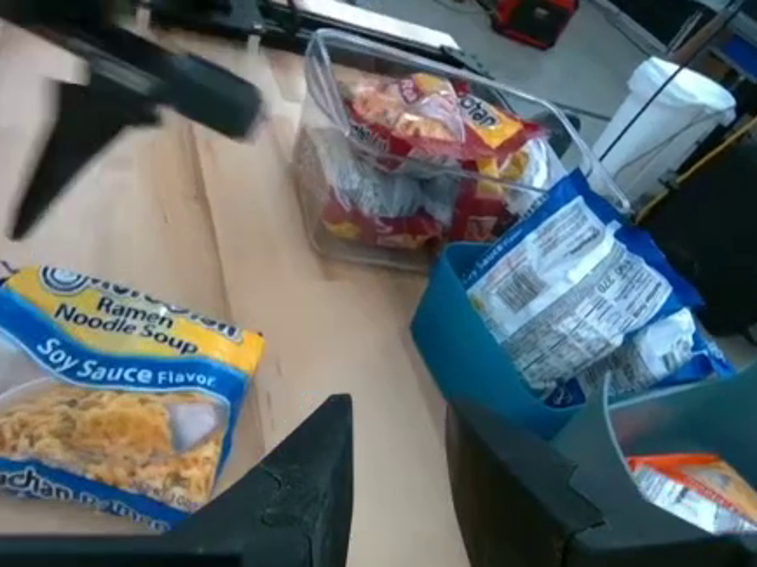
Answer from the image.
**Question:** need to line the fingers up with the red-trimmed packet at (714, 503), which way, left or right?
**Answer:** Right.

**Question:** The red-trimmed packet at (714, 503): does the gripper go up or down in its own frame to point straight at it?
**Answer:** Down.

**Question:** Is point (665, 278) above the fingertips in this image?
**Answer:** Yes.

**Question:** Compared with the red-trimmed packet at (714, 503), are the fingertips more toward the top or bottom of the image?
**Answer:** Top.

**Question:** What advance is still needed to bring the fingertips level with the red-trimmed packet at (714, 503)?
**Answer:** 15.8 cm.

